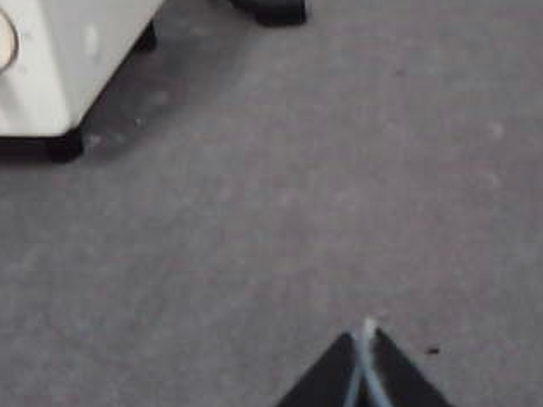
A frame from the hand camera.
I need the actual distance from the spot at <523, 169> to the spot at <383, 37>, not the on-screen one. Answer in centimeters.
Approx. 18.9 centimetres
How far does the camera sit from the spot at <383, 37>, in centimeters?
Approx. 53.5 centimetres
How far does the spot at <193, 173> sit from the spot at <355, 190>, in centimeters?
Approx. 8.4 centimetres
depth of the spot at <143, 247>
Answer in centimeters.
Approx. 35.3 centimetres
Give me the range from the camera to the spot at <355, 190>. Answer in centimeters.
Approx. 37.9 centimetres
At what distance from the camera does the spot at <131, 169> appear, in centimeters?
Approx. 40.9 centimetres
Distance of the spot at <131, 169> relative to the spot at <143, 247>, in centimeters?
Approx. 6.8 centimetres
